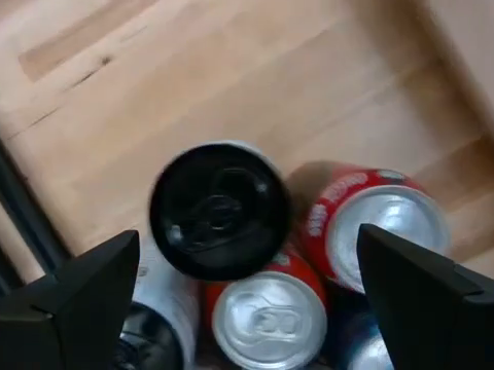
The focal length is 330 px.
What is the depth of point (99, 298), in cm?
7.6
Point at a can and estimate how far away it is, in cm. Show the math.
Position in the image: (265, 308)
Edge pixels: (217, 342), (324, 293)
Size in the image = sqrt((324 - 217)^2 + (342 - 293)^2) = 118 px
True size ≈ 5.7 cm
Distance from the camera = focal length * true size / size in the image = 330 * 5.7 / 118 = 15.9 cm
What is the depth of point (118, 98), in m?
0.275
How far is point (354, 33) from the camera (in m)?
0.256
